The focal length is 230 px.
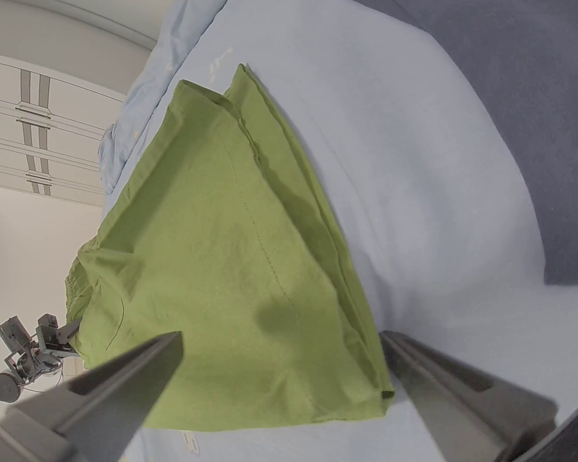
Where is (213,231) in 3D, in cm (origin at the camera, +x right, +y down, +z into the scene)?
(-5.0, 0.1, 14.7)

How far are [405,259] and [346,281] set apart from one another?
26mm

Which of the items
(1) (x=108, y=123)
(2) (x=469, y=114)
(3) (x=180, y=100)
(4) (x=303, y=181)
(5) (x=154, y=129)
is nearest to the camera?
(2) (x=469, y=114)

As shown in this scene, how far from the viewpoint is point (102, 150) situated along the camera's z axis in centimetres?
84.2

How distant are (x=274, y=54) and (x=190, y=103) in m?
0.081

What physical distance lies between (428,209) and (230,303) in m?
0.109

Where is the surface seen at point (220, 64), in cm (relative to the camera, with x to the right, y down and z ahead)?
(-8.2, -20.5, 23.1)

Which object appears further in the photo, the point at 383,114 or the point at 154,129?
the point at 154,129

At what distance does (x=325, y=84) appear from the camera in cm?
11.9

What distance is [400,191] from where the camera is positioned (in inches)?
3.38

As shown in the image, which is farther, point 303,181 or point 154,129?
point 154,129

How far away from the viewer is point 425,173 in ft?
0.263

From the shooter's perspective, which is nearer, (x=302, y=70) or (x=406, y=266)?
(x=406, y=266)

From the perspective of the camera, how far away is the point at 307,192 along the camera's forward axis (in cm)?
11.3

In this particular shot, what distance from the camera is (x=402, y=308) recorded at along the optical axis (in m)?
0.078

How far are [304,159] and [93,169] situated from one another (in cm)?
197.5

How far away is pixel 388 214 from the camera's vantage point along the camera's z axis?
8.8 cm

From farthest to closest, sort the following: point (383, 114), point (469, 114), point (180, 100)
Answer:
1. point (180, 100)
2. point (383, 114)
3. point (469, 114)

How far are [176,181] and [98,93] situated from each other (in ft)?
4.075

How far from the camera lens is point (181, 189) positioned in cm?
19.2

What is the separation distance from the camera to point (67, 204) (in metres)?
1.625

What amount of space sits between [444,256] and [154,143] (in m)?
0.220

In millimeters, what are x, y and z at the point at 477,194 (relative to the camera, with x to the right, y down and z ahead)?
(67, -12, 66)
